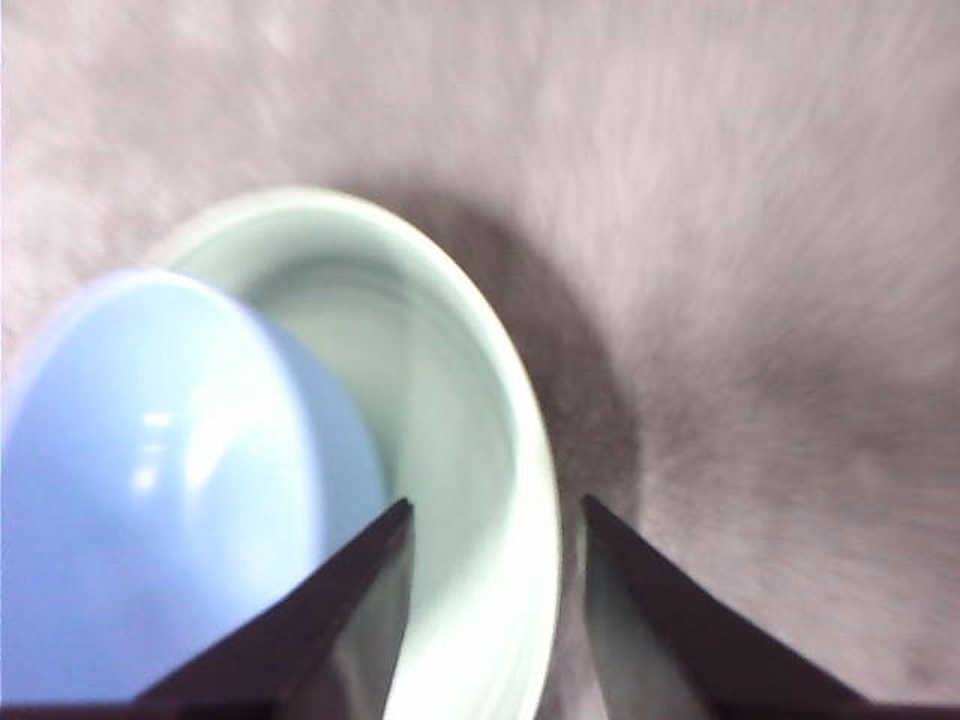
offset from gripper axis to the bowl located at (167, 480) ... left by 107 millimetres, then down by 46 millimetres
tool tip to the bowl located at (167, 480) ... 146 millimetres
